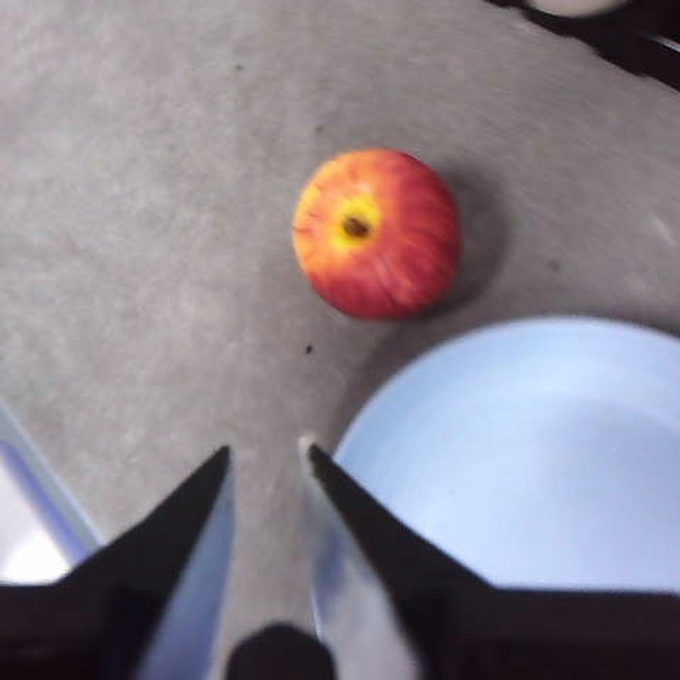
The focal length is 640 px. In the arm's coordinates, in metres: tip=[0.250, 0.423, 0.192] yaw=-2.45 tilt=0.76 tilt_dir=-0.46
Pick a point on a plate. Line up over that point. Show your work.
Plate: at (544, 454)
Going straight down, the gripper lands at: (402, 505)
Gap right in the picture ≈ 0.060 m
Gap up in the picture ≈ 0.021 m
Picture right, in the arm's axes = (cos(yaw), sin(yaw)) = (cos(-2.45), sin(-2.45)) = (-0.770, -0.638)
Picture up, in the arm's axes = (-sin(yaw), cos(yaw)) = (0.638, -0.770)
Move = gap right * picture right + gap up * picture up = 0.060 * (-0.770, -0.638) + 0.021 * (0.638, -0.770) = (-0.033, -0.054) m
Target = tip + move = (0.250, 0.423) + (-0.033, -0.054) = (0.217, 0.369) m
Distance to move = sqrt((-0.033)^2 + (-0.054)^2) = 0.063 m
Already lined up (within 0.02 m)? 0.063 >= 0.02, so no
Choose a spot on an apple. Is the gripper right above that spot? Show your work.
Apple: at (378, 234)
Going straight down, the gripper lands at: (402, 505)
Gap right in the picture ≈ 0.006 m, after correcting for the viewing angle (in raw pixels, the point is left of the landing spot)
Gap up in the picture ≈ 0.103 m
Picture right, in the arm's axes = (cos(yaw), sin(yaw)) = (cos(-2.45), sin(-2.45)) = (-0.770, -0.638)
Picture up, in the arm's axes = (-sin(yaw), cos(yaw)) = (0.638, -0.770)
Move = gap right * picture right + gap up * picture up = 0.006 * (-0.770, -0.638) + 0.103 * (0.638, -0.770) = (0.061, -0.083) m
Target = tip + move = (0.250, 0.423) + (0.061, -0.083) = (0.311, 0.340) m
Distance to move = sqrt(0.061^2 + (-0.083)^2) = 0.103 m
Lined up (within 0.02 m)? 0.103 >= 0.02, so no
